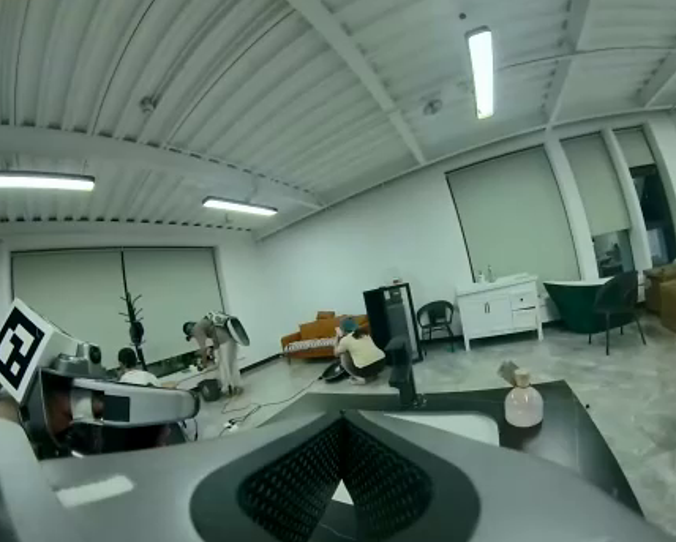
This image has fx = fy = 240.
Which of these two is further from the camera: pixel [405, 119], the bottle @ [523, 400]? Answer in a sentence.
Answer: In terms of distance to the camera, between pixel [405, 119] and the bottle @ [523, 400] the larger belongs to pixel [405, 119].
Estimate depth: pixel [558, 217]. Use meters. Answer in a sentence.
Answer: Pixel [558, 217] appears at a camera distance of 2.470 m.
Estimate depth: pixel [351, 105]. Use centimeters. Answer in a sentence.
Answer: The range from the camera to pixel [351, 105] is 207.4 cm.
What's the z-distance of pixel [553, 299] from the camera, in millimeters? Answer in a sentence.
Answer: From the viewpoint of this photo, pixel [553, 299] is 2167 mm away.
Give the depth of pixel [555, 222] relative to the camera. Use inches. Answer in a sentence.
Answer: From where the picture was taken, pixel [555, 222] is about 98.2 in away.
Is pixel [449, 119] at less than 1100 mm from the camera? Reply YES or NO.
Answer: NO
